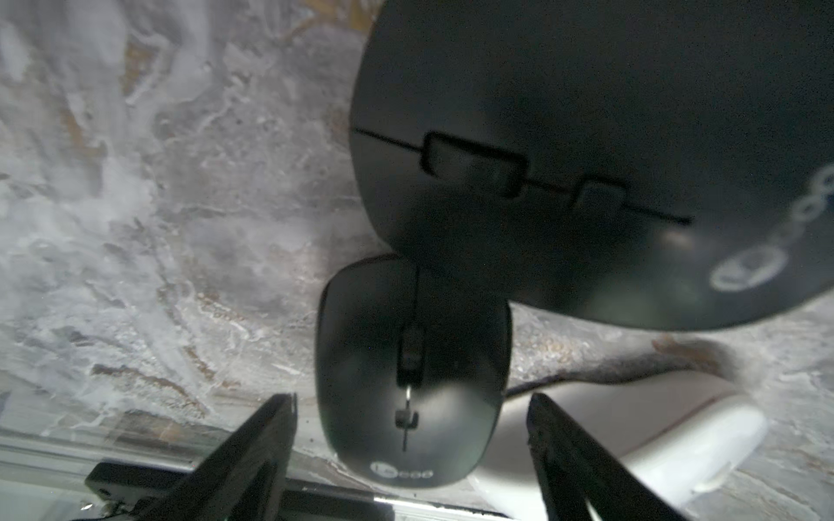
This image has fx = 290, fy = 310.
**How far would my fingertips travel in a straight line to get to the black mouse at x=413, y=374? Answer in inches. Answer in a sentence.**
I'd put it at 1.0 in.

